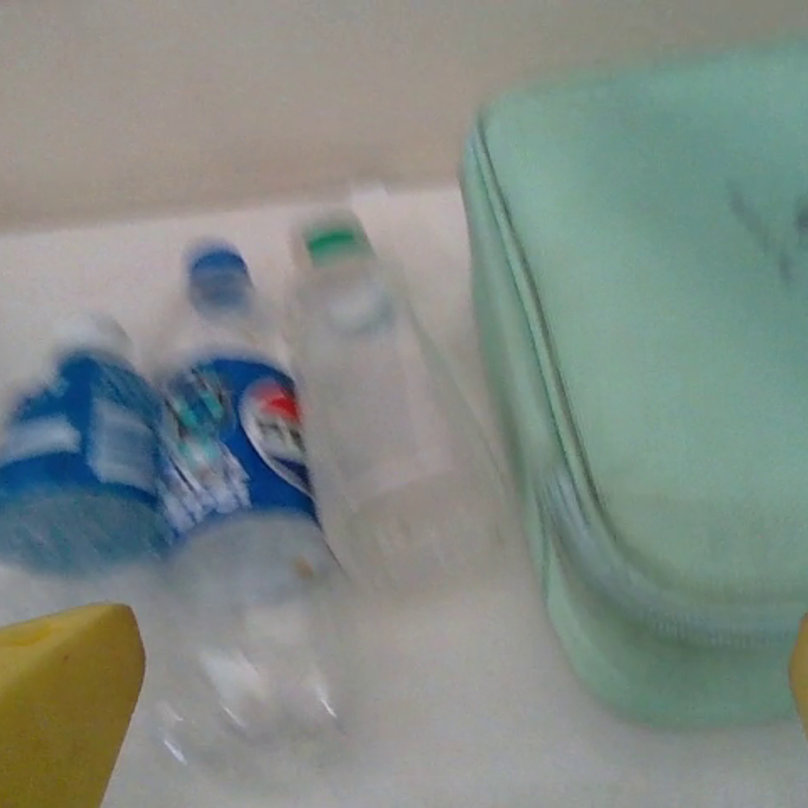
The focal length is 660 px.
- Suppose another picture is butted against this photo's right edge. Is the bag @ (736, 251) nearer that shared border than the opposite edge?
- yes
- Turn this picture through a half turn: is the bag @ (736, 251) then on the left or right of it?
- left
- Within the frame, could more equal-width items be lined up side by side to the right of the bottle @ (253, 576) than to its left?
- yes
